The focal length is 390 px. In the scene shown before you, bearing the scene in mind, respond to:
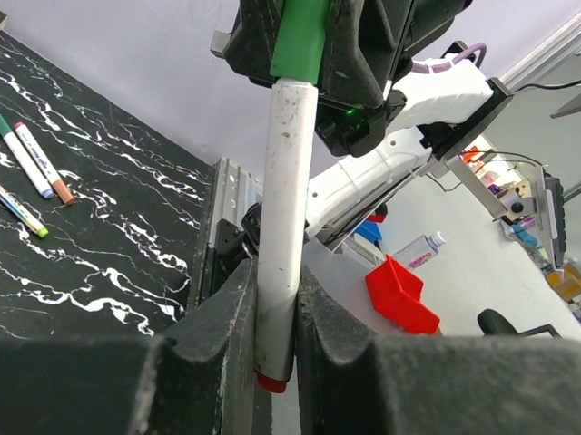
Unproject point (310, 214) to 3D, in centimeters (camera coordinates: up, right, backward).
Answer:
(0.4, 2.5, -50.1)

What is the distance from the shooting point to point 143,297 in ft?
1.482

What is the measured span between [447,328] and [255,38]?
2.619m

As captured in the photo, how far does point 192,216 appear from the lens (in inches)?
24.18

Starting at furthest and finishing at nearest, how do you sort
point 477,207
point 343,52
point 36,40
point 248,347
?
point 477,207
point 36,40
point 343,52
point 248,347

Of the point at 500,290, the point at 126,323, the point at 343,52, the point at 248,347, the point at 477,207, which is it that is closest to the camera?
the point at 248,347

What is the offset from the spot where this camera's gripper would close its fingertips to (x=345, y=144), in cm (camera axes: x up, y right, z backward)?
(7.5, 4.7, -14.6)

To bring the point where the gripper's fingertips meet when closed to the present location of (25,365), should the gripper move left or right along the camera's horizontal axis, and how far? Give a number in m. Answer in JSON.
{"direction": "left", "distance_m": 0.016}

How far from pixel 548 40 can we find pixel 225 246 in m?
0.652

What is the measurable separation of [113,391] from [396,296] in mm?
839

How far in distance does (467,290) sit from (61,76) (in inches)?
98.60

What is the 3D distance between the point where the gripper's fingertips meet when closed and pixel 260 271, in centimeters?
3.7

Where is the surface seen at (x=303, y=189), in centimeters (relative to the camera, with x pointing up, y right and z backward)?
(0.8, 0.4, -10.7)

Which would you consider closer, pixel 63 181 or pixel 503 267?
pixel 63 181

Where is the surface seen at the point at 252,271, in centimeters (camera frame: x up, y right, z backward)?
(-1.7, -1.2, -12.7)

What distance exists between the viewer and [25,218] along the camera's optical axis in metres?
0.398

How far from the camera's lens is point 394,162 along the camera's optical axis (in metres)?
0.501

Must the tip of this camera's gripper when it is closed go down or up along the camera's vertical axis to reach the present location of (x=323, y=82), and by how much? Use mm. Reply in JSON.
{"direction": "up", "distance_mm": 69}

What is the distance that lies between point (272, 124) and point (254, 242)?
0.414 metres

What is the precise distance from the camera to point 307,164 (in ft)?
0.349

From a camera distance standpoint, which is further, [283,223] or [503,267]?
[503,267]

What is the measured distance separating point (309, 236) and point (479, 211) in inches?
103.69

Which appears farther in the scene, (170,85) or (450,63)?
(170,85)

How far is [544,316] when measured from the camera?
2120mm

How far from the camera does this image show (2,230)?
381mm

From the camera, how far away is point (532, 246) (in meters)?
2.496

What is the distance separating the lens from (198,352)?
0.067 m
